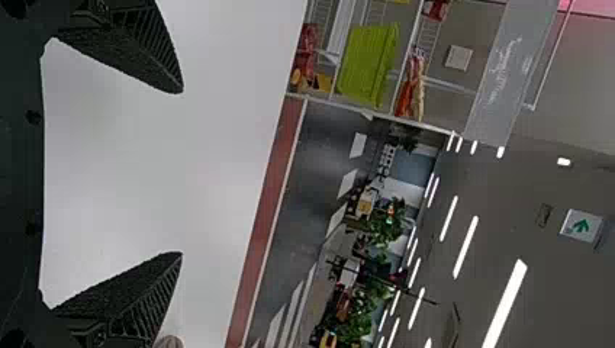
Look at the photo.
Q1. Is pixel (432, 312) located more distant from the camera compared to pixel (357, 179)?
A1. no

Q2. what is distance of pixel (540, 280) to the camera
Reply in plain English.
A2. 3.18m.

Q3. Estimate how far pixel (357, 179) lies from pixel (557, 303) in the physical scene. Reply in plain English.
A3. Around 5.98m.

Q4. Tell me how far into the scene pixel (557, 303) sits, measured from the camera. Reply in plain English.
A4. Close to 2.81m.

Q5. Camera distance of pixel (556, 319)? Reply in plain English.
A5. 2.77m, roughly.

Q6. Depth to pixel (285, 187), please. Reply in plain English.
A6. 3.39m, roughly.

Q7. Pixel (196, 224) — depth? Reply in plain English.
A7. 0.39m, roughly.

